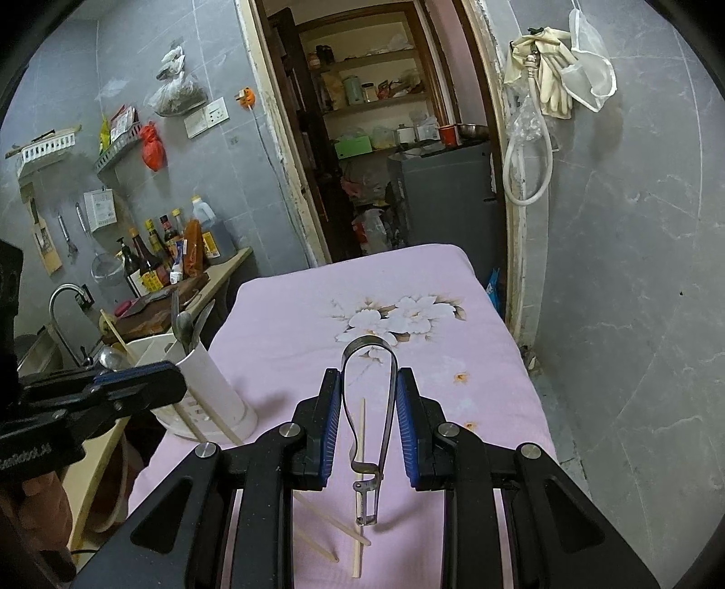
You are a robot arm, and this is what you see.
Prompt: So how far away from us is the spot at (579, 381) in this picture in centimetres?
Response: 72.0 cm, roughly.

Prompt: From the spot at (358, 92), how far is the spot at (431, 146) in centimetres?
Response: 87.6 cm or so.

Prompt: Check whether the distance from the camera to the spot at (299, 361) is below 20 cm.
Response: nope

Prompt: How far back from the lens is the spot at (233, 184) in centimetres?
Response: That's 79.5 cm.

Prompt: In this picture, how far from the camera is the spot at (358, 92) in centimetres?
Response: It's about 157.3 cm away.

Prompt: Assess if the spot at (208, 402) is at a larger distance from the camera than the spot at (431, 146).
Response: nope

Prompt: If I'm looking through this camera, how far away is the spot at (336, 135) in centimetres?
Response: The depth is 182.4 cm.

Prompt: Tell me how far it is between the spot at (208, 402) and the spot at (299, 361). (Unit: centimetres)
Response: It's about 14.9 cm.

